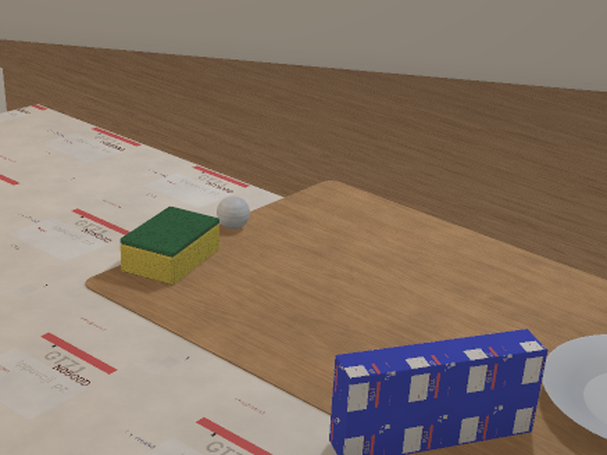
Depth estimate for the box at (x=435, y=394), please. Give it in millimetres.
795
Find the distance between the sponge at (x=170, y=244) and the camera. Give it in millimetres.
1062
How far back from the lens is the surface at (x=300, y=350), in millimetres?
957
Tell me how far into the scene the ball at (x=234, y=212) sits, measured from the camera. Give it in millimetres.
1173
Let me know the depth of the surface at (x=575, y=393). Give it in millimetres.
896
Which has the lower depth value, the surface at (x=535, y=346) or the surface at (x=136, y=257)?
surface at (x=535, y=346)
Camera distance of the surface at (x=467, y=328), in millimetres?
1010
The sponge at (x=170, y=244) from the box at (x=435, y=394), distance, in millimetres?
384
